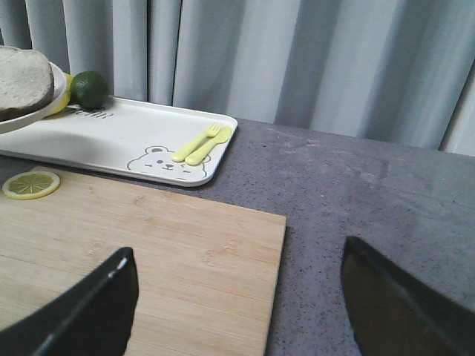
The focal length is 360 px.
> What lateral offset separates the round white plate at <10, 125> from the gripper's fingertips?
24.1cm left, more or less.
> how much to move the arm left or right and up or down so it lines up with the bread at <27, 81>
I'd say 24.3cm left and 1.7cm up.
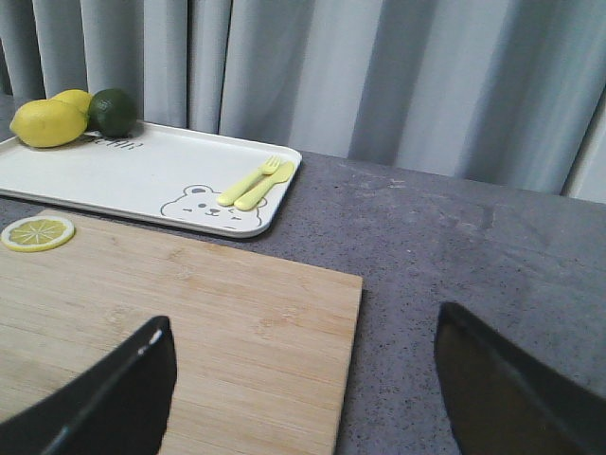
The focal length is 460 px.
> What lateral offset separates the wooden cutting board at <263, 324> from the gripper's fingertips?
3.3cm left, more or less.
